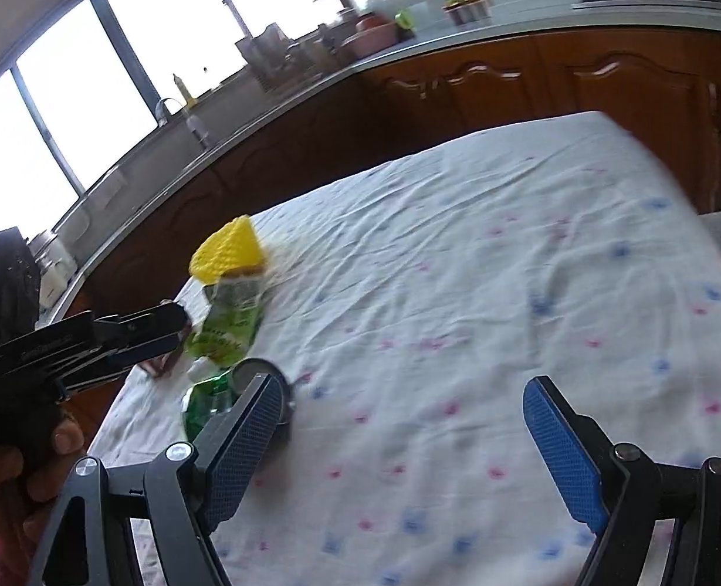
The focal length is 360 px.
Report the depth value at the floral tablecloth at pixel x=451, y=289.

26.3 centimeters.

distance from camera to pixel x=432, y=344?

23.5 centimeters.

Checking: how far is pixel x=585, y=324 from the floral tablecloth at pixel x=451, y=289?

10.5 centimeters.

